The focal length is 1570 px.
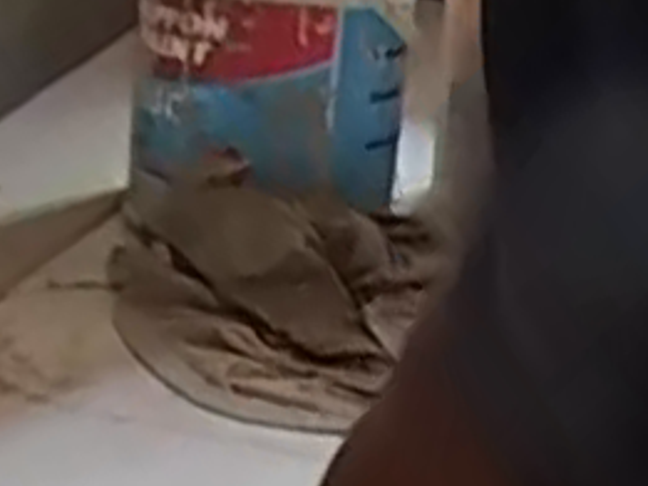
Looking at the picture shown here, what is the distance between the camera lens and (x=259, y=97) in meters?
0.974

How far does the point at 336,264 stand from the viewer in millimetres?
928

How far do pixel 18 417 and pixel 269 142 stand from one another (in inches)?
10.78

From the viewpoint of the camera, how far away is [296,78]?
38.22 inches

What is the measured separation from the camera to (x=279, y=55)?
0.963m

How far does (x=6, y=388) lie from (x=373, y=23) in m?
0.328

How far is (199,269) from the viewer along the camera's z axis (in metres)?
0.905

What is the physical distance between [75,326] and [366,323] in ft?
0.537

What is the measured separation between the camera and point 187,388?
0.842 m

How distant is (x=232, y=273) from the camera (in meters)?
0.903

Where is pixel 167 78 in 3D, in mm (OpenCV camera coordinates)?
(-99, -105, 1001)

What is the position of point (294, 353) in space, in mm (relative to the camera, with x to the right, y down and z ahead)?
(-16, 61, 864)

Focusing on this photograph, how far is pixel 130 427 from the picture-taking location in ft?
2.624

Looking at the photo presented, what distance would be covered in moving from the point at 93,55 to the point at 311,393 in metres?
0.711

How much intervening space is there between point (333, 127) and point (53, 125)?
0.412 metres

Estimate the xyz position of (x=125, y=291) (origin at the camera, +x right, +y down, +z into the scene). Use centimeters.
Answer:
(-11.6, 2.8, 92.1)

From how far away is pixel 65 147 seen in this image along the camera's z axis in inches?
51.83

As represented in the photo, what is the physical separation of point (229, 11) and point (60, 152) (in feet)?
1.306
